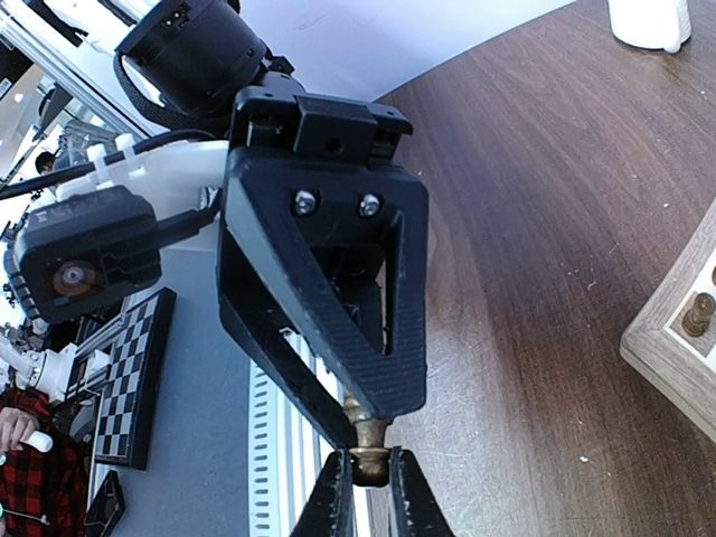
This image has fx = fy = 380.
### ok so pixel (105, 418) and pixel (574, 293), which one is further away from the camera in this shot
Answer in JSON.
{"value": "pixel (105, 418)"}

